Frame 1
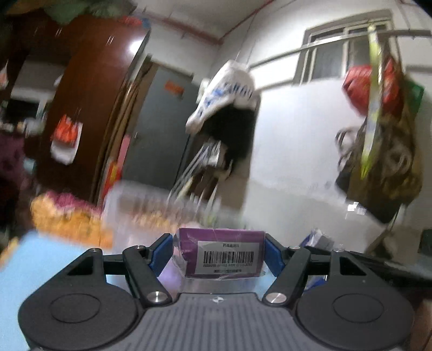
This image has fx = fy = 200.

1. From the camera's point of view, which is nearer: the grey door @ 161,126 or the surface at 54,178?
The surface at 54,178.
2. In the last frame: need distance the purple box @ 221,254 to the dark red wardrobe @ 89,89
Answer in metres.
About 2.4 meters.
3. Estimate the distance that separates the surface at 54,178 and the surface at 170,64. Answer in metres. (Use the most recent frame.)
About 2.2 meters.
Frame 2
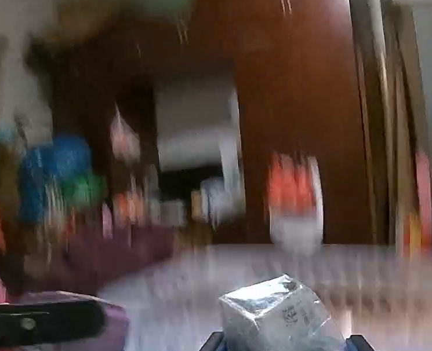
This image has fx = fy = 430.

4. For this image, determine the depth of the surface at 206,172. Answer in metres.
About 3.2 meters.
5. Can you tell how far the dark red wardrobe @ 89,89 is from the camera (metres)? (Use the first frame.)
About 1.7 meters.
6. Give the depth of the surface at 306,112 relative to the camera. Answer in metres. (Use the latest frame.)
About 2.5 meters.
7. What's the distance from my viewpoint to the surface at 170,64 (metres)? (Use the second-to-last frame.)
About 2.5 meters.
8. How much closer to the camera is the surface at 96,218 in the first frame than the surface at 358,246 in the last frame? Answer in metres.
1.4 meters.
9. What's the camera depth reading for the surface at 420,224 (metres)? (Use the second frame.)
About 2.4 meters.
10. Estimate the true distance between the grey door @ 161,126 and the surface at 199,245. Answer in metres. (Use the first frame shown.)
About 2.6 meters.
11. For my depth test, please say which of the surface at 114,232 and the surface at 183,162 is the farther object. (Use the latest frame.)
The surface at 183,162.
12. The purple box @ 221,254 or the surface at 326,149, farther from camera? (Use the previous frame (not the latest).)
The surface at 326,149.
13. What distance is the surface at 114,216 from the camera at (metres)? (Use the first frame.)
About 0.2 meters.
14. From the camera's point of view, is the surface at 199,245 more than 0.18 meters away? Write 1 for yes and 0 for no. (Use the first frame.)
0
